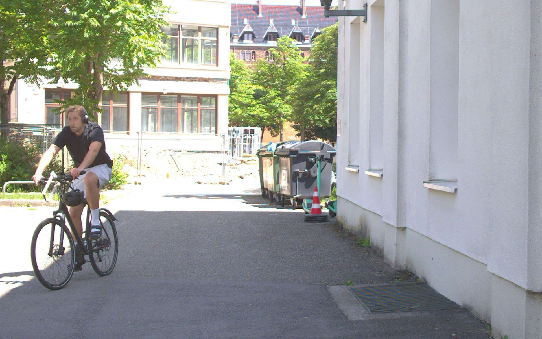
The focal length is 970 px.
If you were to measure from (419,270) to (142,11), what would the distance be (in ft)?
61.4

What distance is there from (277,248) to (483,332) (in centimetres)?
600

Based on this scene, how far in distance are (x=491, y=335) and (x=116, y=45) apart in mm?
20423

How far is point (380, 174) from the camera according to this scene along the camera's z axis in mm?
12955

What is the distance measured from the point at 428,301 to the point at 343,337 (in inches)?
66.2

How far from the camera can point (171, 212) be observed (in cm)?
1891

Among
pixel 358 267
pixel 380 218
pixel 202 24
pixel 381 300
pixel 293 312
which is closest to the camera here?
pixel 293 312

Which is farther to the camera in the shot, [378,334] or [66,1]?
[66,1]

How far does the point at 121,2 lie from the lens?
26.0 meters

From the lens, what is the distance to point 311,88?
69617mm

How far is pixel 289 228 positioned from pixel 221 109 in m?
44.3

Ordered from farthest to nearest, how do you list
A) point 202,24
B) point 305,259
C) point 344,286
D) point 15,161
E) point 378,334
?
point 202,24 > point 15,161 > point 305,259 > point 344,286 > point 378,334

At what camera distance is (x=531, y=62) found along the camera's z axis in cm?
622

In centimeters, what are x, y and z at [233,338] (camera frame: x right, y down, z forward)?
(-27, 130, 735)

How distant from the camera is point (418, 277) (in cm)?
1019

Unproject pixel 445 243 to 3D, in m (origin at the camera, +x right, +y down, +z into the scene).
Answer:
(1.65, 0.72, 9.09)

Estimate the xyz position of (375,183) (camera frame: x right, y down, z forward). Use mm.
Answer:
(1462, 243, 13341)

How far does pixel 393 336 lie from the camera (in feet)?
23.9

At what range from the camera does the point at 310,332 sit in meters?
7.55

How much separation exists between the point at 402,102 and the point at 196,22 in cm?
4889

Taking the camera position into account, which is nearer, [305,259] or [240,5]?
[305,259]

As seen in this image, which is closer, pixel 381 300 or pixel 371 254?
pixel 381 300

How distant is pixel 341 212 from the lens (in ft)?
59.3
